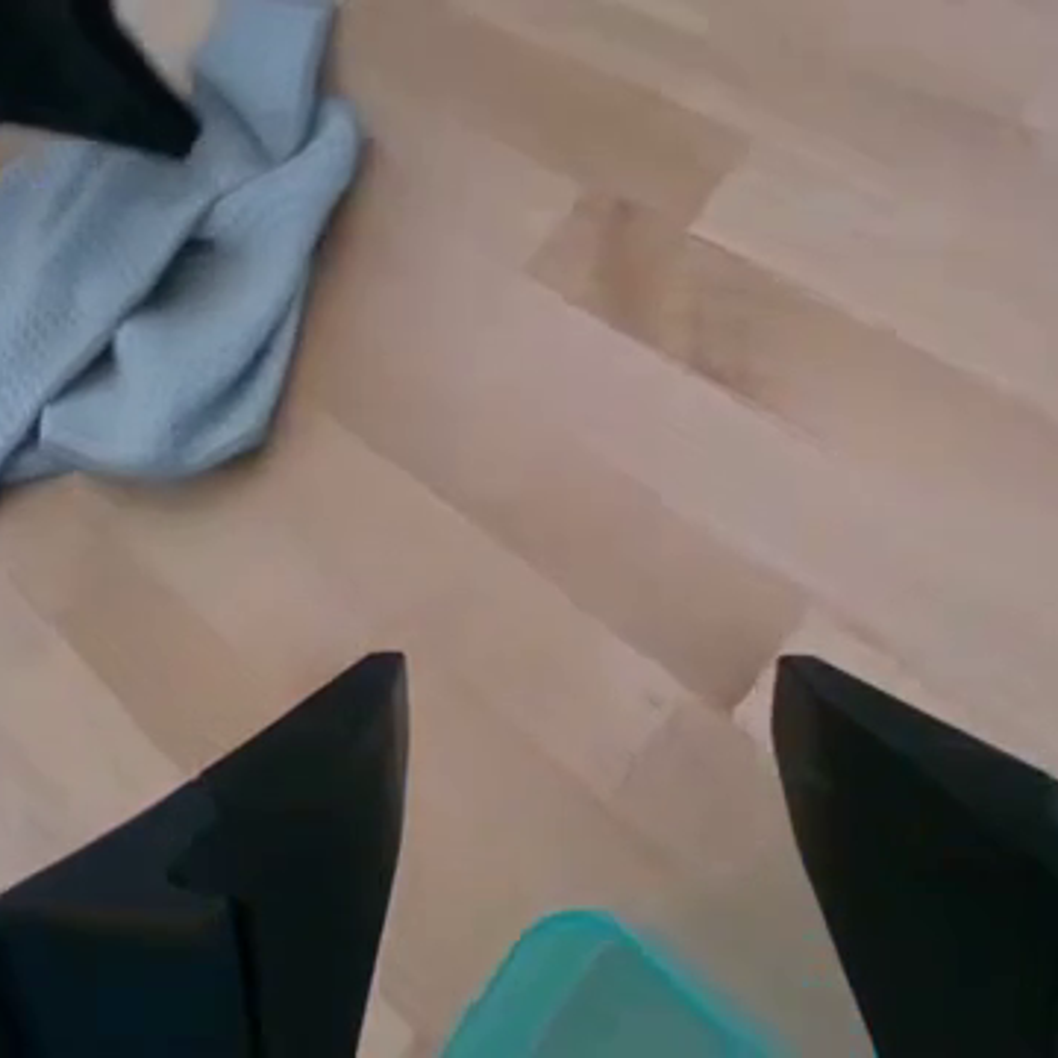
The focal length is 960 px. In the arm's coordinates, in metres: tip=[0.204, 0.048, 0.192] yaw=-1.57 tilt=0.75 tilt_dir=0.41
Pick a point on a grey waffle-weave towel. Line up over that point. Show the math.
Grey waffle-weave towel: pixel (66, 339)
Where the gripper would land: (793, 792)
Offset right in the image ≈ -0.311 m
Offset up in the image ≈ 0.208 m
Image right, in the arm's axes = (cos(yaw), sin(yaw)) = (cos(-1.57), sin(-1.57)) = (0.001, -1.000)
Image up, in the arm's axes = (-sin(yaw), cos(yaw)) = (1.000, 0.001)
Move = offset right × image right + offset up × image up = -0.311 × (0.001, -1.000) + 0.208 × (1.000, 0.001) = (0.208, 0.311) m
Target = tip + move = (0.204, 0.048) + (0.208, 0.311) = (0.412, 0.359) m
Length of the move = √(0.208² + 0.311²) = 0.374 m
Lined up already (within 0.02 m)? 0.374 ≥ 0.02, so no
